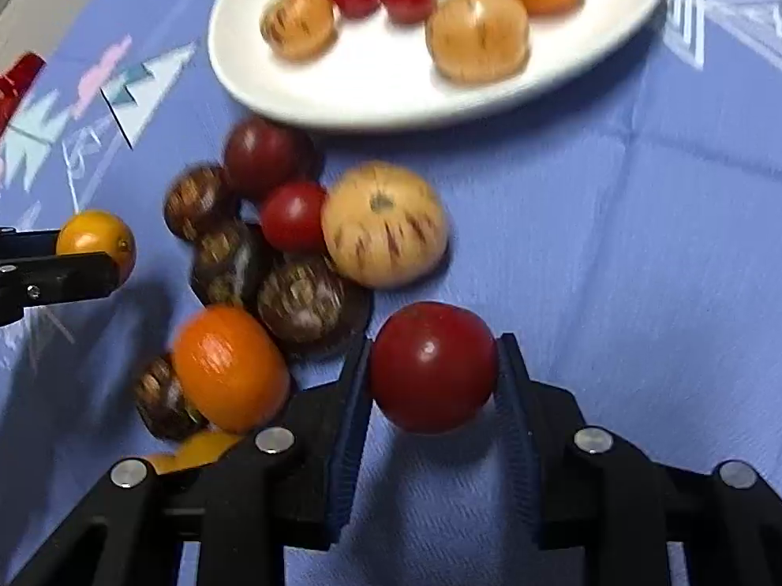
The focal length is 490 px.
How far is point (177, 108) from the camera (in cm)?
27.5
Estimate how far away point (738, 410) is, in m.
0.13
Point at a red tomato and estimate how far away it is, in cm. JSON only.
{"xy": [434, 365], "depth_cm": 10.5}
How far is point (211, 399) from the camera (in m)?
0.15
